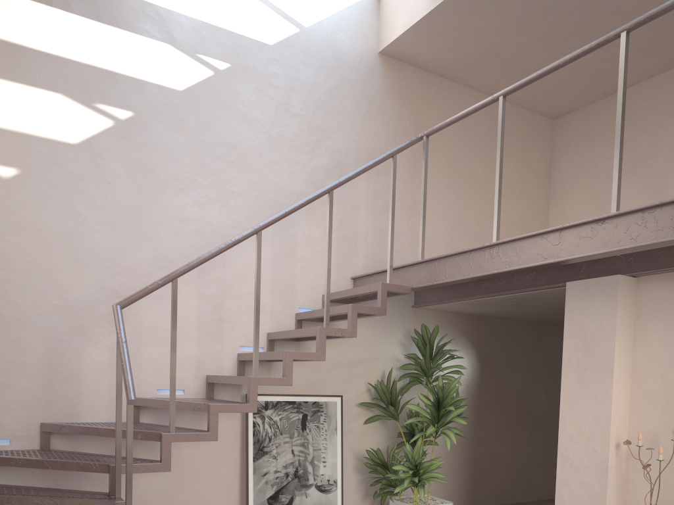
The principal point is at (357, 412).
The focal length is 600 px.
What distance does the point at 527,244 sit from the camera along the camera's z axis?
3.65m

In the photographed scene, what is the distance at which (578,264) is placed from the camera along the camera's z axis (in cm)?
416

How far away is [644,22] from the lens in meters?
3.01

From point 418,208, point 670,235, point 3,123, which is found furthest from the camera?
point 418,208

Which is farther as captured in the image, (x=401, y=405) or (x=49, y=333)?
(x=401, y=405)

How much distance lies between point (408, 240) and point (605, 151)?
2.31m

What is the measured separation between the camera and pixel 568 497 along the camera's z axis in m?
4.03

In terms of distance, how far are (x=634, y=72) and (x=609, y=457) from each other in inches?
158

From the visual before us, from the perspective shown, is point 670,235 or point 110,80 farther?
point 110,80

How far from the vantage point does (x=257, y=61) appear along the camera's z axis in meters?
4.78

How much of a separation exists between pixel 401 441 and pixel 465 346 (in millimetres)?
1226

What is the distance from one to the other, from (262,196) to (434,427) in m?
2.36

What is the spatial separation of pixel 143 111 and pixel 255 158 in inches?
34.6

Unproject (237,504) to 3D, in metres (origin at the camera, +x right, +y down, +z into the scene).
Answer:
(-0.99, 0.76, 4.93)

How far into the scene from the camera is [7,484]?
4.04 metres

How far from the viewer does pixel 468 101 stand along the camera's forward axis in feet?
19.5

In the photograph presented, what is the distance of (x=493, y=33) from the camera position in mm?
5015

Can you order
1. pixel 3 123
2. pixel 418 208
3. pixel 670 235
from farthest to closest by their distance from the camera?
pixel 418 208
pixel 3 123
pixel 670 235

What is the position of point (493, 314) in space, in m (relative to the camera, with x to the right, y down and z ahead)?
(1.39, -0.99, 6.05)

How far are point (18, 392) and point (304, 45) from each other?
11.8ft

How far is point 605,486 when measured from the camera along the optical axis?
12.4ft

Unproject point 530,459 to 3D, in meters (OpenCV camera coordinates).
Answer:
(1.97, 0.54, 6.75)

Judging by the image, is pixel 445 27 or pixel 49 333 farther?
pixel 445 27
